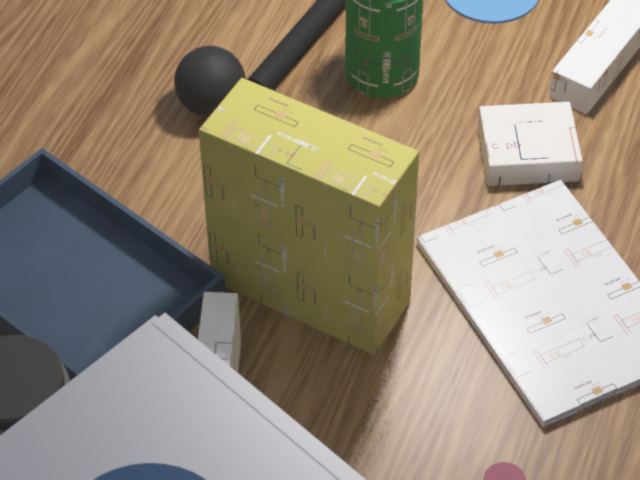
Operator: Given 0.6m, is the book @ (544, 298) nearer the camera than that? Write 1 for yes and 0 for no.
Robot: 0
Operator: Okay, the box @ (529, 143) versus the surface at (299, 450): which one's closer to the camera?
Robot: the surface at (299, 450)
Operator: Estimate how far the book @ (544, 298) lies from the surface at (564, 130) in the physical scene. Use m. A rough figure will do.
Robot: 0.2m
